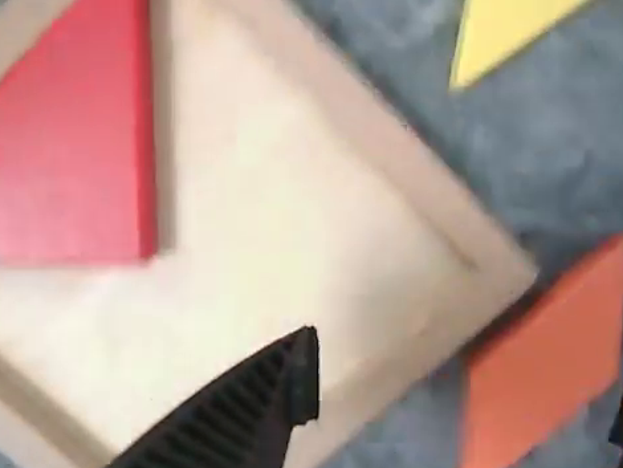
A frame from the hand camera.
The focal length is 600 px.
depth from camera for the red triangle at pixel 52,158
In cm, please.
13.4 cm or so.
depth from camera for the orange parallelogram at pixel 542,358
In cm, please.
13.6 cm or so.
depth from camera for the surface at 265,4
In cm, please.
12.8 cm or so.
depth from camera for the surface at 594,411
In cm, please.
14.7 cm or so.
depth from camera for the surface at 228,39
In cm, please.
13.5 cm or so.
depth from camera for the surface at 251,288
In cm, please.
14.5 cm or so.
